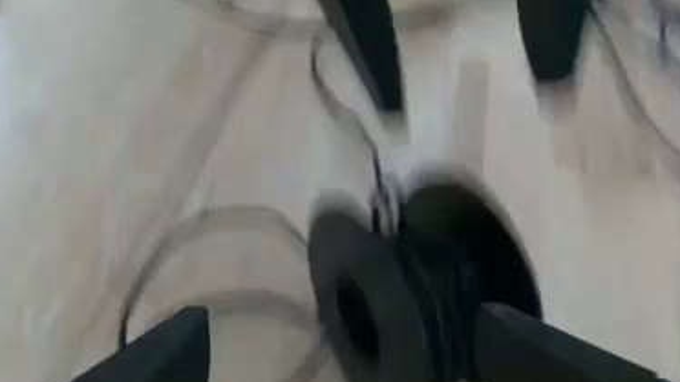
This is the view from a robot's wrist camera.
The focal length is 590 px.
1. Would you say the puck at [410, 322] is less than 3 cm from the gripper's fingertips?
Nope.
